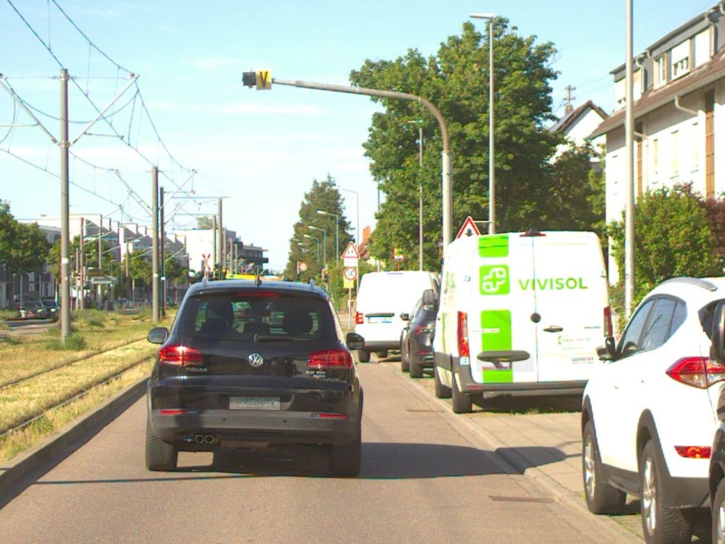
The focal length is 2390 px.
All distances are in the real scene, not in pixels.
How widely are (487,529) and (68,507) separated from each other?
300 cm

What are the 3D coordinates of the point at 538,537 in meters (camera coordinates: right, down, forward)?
(1.14, 1.72, 15.58)

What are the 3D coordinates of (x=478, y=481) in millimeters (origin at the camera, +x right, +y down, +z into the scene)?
(971, 1755, 20100)

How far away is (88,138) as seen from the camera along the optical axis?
2411 inches

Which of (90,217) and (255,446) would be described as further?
(90,217)

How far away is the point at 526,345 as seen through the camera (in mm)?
29597

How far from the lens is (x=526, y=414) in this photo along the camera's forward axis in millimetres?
29285

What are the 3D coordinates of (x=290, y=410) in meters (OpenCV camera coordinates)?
(-0.58, 1.10, 19.06)

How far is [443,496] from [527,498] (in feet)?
2.21

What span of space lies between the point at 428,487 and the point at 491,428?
810 centimetres

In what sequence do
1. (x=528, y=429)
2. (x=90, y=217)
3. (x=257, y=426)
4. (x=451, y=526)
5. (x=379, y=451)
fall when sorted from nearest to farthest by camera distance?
(x=451, y=526) → (x=257, y=426) → (x=379, y=451) → (x=528, y=429) → (x=90, y=217)

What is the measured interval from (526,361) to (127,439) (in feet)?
23.2

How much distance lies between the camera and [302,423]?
19.3 metres

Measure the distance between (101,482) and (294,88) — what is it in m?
27.9

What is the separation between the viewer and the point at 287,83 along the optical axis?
46.6 m

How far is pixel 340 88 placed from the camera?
4676cm

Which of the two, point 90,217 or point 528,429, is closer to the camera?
point 528,429

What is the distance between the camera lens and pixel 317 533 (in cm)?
1557

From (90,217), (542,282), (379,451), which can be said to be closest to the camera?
(379,451)

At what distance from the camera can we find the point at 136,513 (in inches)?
647

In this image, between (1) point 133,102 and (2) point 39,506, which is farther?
(1) point 133,102

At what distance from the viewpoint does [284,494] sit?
18.4 metres

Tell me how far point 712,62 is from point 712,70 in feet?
2.11
